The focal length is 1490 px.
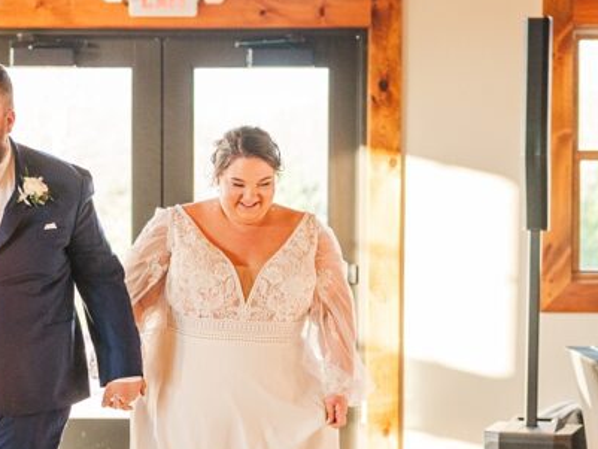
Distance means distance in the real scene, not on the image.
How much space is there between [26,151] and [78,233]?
10.1 inches

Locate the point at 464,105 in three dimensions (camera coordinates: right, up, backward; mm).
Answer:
(799, 577, -7337)

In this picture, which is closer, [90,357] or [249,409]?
[249,409]

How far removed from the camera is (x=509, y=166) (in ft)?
24.1

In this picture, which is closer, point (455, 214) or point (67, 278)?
point (67, 278)

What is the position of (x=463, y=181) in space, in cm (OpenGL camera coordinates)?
(79, 21, -734)

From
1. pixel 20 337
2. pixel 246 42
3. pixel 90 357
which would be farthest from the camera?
pixel 246 42

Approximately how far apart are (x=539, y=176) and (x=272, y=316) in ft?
7.43

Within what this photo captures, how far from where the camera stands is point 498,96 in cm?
735

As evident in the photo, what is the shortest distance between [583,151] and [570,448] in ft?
6.43

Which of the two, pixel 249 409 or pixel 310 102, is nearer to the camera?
pixel 249 409

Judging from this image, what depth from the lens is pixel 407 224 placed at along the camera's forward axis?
7326 mm

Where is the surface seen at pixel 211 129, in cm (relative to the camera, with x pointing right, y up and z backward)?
(-44, 47, -736)

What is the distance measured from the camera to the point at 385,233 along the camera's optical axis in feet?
24.0

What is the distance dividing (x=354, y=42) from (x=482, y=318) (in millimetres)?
1485

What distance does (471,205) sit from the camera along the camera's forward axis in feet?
24.1

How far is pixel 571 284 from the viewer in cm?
739

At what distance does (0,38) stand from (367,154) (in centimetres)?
188

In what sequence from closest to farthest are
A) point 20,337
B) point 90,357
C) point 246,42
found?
point 20,337, point 90,357, point 246,42

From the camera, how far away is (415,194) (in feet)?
24.0

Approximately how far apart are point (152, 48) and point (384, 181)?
130 centimetres

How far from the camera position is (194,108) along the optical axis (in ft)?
24.0

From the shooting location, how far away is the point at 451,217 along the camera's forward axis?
24.0ft
